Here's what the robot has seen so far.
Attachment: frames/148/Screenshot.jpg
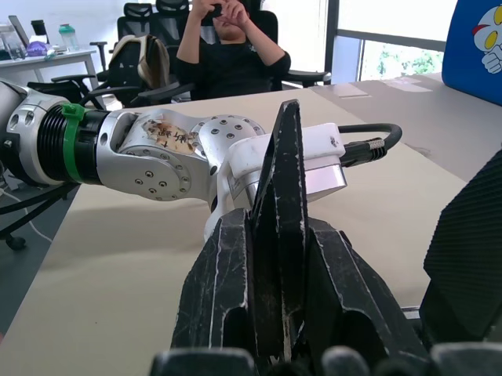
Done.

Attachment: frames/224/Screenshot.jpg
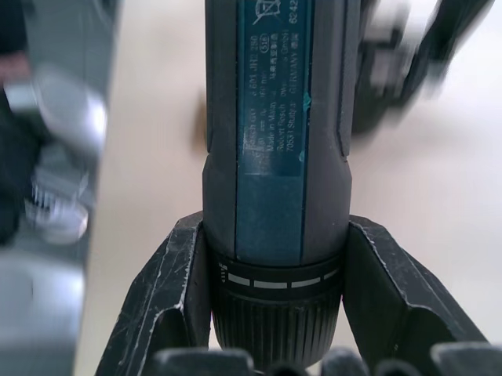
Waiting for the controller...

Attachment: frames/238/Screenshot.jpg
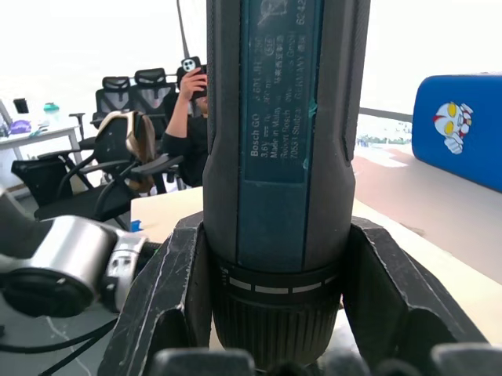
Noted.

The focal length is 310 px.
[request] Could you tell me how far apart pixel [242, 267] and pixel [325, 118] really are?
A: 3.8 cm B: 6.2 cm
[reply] A
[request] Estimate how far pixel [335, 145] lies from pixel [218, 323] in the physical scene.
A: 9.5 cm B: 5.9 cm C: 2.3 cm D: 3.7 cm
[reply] B
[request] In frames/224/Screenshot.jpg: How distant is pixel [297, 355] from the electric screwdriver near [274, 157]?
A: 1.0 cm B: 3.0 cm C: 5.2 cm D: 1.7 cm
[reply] C
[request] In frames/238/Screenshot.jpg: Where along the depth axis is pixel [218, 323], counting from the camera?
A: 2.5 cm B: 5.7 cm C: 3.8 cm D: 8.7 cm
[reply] D
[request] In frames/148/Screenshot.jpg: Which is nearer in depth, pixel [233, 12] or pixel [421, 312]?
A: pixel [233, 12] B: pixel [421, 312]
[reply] B
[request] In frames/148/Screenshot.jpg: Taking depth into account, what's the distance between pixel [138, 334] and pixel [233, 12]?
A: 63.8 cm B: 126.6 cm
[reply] B
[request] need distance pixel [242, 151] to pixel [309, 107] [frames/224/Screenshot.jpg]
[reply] 1.7 cm.
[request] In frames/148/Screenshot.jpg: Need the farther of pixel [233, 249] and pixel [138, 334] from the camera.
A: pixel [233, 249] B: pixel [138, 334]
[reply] B
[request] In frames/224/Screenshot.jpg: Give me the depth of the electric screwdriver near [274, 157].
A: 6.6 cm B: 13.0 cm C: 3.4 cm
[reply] A
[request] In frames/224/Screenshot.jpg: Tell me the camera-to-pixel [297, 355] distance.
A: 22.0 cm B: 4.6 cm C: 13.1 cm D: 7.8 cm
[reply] D
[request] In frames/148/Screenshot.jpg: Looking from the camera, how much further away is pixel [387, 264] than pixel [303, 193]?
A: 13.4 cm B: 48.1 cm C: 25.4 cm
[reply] A
